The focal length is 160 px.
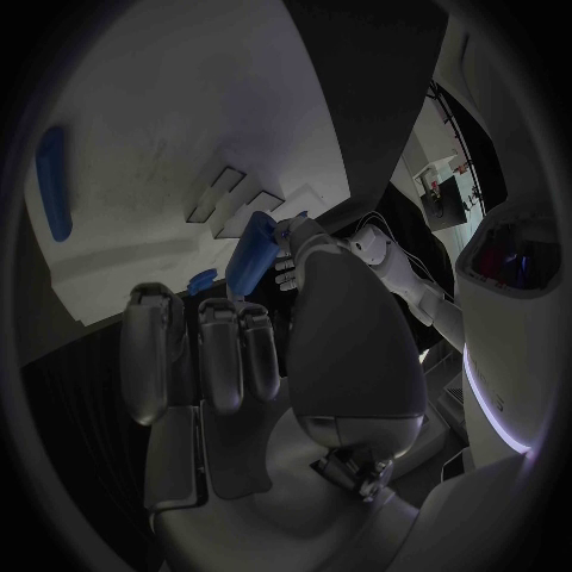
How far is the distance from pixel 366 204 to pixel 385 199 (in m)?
0.87

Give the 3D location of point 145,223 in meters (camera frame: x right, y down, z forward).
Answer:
(-0.104, -0.038, 0.093)

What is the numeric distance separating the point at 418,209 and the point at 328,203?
139.0 cm

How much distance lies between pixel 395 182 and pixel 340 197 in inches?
51.40

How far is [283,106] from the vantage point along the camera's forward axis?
2.77 inches

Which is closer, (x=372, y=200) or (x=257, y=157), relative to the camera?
(x=257, y=157)

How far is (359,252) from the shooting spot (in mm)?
349

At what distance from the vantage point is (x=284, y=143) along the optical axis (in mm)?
100

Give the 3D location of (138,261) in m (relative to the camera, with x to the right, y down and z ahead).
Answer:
(-0.127, -0.017, 0.109)

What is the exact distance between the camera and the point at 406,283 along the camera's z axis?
0.40 metres

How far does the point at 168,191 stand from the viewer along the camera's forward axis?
8.4 centimetres

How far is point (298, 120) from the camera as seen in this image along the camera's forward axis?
84 millimetres

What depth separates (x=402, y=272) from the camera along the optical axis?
0.39 m

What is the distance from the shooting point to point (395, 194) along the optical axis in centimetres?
102.1

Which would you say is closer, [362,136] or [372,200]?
[362,136]

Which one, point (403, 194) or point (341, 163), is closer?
point (341, 163)

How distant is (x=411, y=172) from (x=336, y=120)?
5.402 feet

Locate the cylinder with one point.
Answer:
(250, 253)
